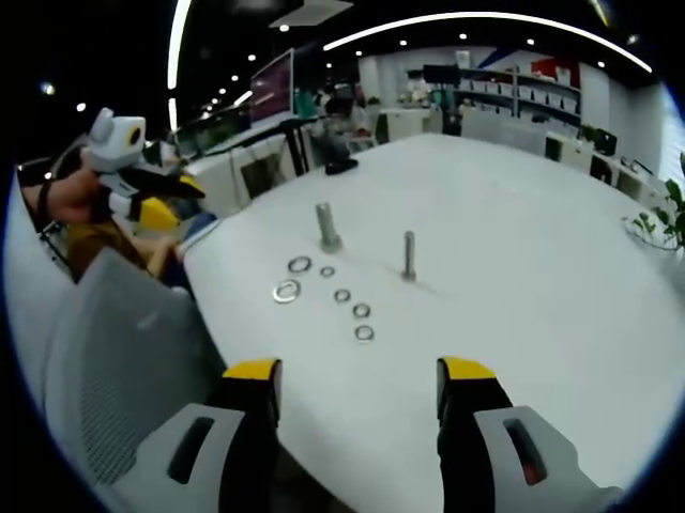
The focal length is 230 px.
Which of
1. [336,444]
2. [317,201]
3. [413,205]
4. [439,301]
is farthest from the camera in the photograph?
[317,201]

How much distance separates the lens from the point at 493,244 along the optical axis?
0.271 meters

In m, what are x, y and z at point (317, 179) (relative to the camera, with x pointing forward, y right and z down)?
(0.584, -0.089, -0.225)

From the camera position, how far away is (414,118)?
7.345ft

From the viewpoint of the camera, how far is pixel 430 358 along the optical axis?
17.5 cm

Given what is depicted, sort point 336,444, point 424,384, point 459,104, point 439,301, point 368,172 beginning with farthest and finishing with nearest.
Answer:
point 459,104, point 368,172, point 439,301, point 424,384, point 336,444

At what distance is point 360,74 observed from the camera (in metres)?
2.795

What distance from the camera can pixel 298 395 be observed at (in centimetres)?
16.7

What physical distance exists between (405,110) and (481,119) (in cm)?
197.2

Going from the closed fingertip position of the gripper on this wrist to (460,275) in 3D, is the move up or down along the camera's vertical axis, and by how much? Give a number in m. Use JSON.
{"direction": "up", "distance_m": 0.046}

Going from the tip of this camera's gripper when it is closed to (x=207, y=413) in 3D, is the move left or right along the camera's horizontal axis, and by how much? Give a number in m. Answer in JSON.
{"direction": "left", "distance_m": 0.054}

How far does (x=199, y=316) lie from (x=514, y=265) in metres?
0.450

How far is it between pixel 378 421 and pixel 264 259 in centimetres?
27.2

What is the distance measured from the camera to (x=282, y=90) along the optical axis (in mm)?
558

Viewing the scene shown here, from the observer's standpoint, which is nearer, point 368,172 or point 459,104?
point 368,172

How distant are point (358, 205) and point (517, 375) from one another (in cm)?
36.6

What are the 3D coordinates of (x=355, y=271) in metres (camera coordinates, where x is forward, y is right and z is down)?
(0.275, 0.007, 0.012)

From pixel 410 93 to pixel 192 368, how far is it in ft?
13.149

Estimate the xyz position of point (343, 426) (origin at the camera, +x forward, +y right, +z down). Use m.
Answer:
(0.142, -0.005, 0.128)

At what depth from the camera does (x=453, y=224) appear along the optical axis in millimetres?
320

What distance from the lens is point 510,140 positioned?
2.271ft

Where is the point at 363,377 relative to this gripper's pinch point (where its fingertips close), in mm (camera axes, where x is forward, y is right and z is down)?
(48, 7, 36)

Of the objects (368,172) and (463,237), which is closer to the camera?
(463,237)

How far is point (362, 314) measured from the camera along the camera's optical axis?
0.226 metres

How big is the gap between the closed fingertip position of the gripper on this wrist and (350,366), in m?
0.065

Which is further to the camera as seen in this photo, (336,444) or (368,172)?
(368,172)

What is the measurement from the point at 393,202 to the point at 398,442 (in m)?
0.371
